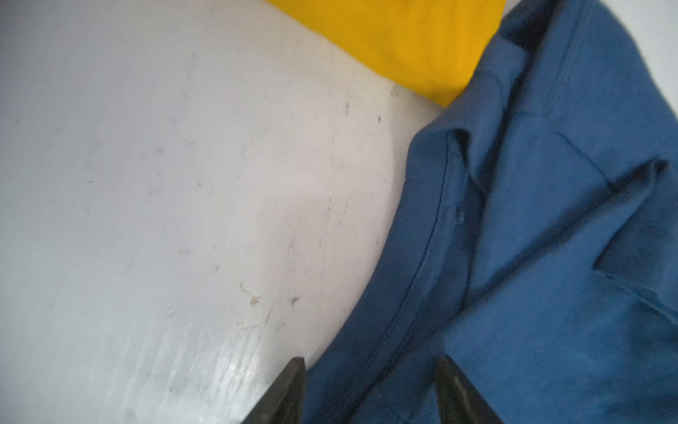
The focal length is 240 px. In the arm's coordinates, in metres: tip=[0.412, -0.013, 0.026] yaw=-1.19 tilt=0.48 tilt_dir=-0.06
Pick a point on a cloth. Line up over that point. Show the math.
Cloth: pixel (526, 276)
Where the gripper would land: (348, 345)
Offset right in the image ~ 0.076 m
Offset up in the image ~ 0.028 m
Image right, in the arm's axes = (cos(yaw), sin(yaw)) = (cos(-1.19), sin(-1.19)) = (0.372, -0.928)
Image up, in the arm's axes = (-sin(yaw), cos(yaw)) = (0.928, 0.372)
Move = offset right * image right + offset up * image up = 0.076 * (0.372, -0.928) + 0.028 * (0.928, 0.372) = (0.054, -0.060) m
Goal = tip + move = (0.412, -0.013) + (0.054, -0.060) = (0.466, -0.073) m
Length of the move = sqrt(0.054**2 + (-0.060)**2) = 0.081 m
Lined up to begin with (within 0.02 m)? 0.081 >= 0.02, so no
